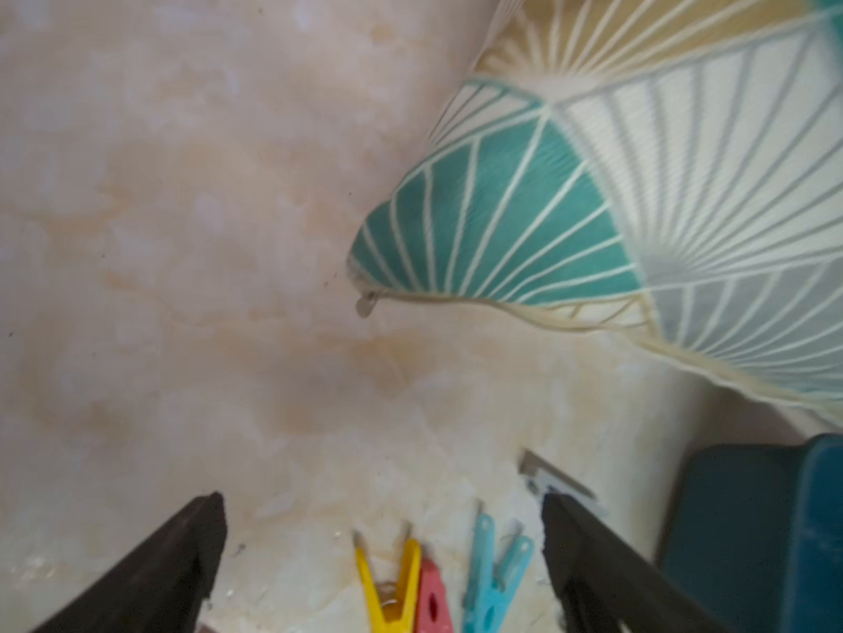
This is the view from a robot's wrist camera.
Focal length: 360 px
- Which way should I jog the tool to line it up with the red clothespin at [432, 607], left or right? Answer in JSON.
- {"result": "right"}
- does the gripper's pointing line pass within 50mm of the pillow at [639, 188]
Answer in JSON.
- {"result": false}
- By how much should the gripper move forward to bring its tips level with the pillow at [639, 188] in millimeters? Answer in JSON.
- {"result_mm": 43}
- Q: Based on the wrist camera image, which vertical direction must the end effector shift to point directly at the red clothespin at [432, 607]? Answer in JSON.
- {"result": "down"}
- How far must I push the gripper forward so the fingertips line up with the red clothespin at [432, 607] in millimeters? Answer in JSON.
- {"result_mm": 28}
